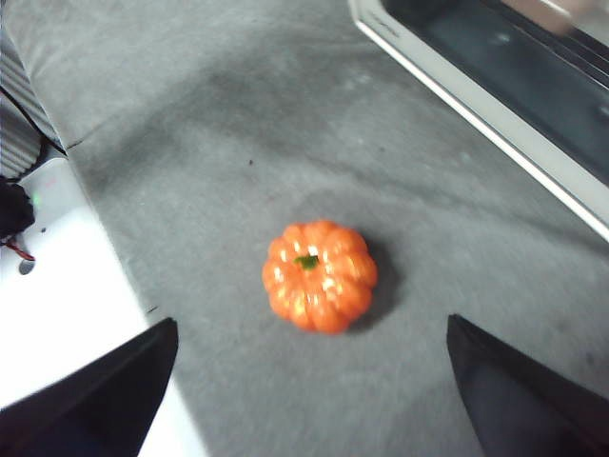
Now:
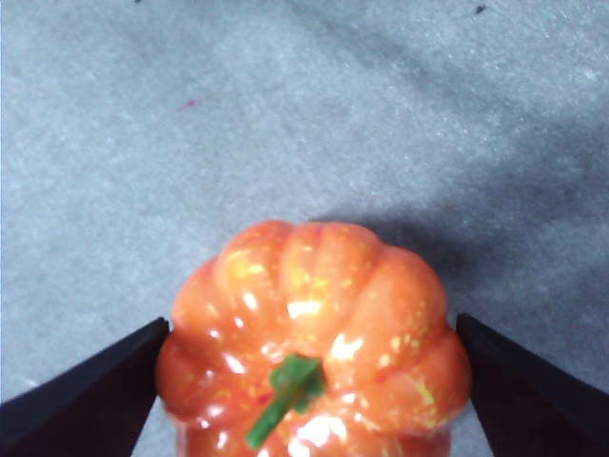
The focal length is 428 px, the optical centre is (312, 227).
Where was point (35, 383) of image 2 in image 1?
[206, 318]
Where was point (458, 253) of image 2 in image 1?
[382, 241]
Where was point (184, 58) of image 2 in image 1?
[268, 182]
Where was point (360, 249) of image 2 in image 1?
[327, 224]
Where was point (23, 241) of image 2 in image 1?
[203, 260]
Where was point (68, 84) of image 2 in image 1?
[223, 197]
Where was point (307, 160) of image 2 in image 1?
[318, 213]
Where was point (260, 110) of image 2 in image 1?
[298, 197]
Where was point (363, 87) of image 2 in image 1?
[338, 183]
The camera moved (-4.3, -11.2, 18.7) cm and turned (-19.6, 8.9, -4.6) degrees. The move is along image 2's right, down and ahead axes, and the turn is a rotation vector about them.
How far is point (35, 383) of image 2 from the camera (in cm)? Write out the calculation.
Same point in image 1: (206, 318)
Lens distortion: small
Without the rotation = (206, 318) rotated by (19.6, -8.9, 4.6) degrees = (132, 159)
Parallax in y = 159 - 383 = -224 px
Pixels from centre = 159 - 227 = -68 px
Depth = (focal length * move down - pixels from centre * move ahead) / parallax = (428 * (-11.2) - (-68) * 18.7) / (-224) = (-4793.6 - (-1271.6)) / (-224) = -3522 / (-224) = 15.7 cm
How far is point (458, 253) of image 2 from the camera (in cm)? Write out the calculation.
Same point in image 1: (382, 241)
Lens distortion: small
Without the rotation = (382, 241) rotated by (19.6, -8.9, 4.6) degrees = (321, 94)
Parallax in y = 94 - 253 = -159 px
Pixels from centre = 94 - 227 = -133 px
Depth = (focal length * move down - pixels from centre * move ahead) / parallax = (428 * (-11.2) - (-133) * 18.7) / (-159) = (-4793.6 - (-2487.1)) / (-159) = -2306.5 / (-159) = 14.5 cm
